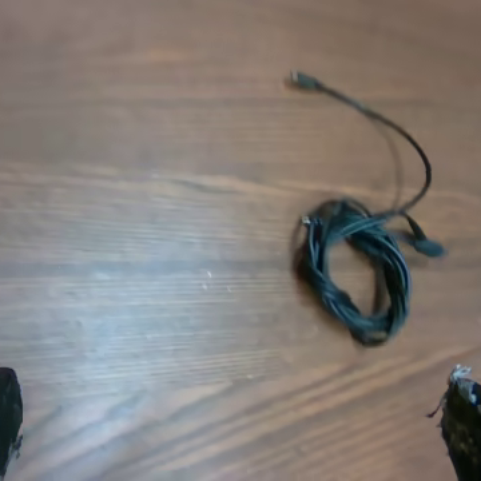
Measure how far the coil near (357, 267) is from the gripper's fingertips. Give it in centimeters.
about 31.5 cm

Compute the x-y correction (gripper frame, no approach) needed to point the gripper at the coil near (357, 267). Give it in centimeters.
10.8 cm to the right, 12.1 cm down

